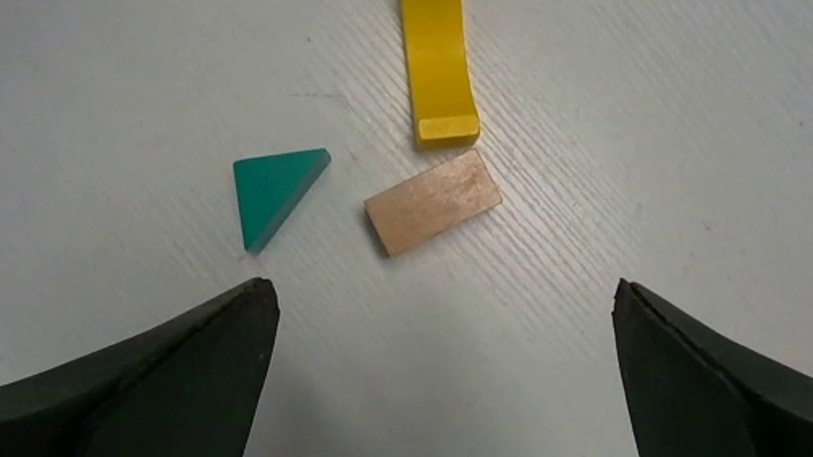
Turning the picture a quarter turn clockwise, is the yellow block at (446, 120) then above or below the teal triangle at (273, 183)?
below
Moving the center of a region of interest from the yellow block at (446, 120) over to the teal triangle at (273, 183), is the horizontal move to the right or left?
left
